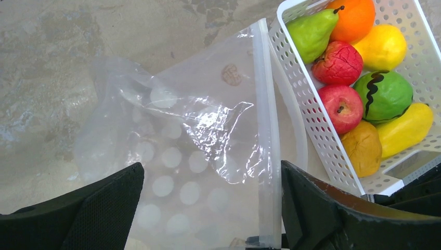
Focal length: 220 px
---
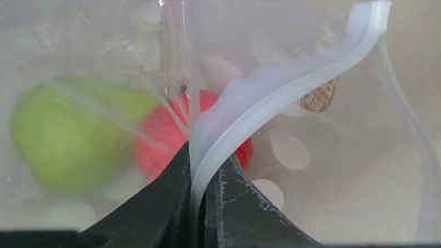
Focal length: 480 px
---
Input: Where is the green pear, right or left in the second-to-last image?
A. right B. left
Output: A. right
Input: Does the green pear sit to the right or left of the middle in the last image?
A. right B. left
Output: B. left
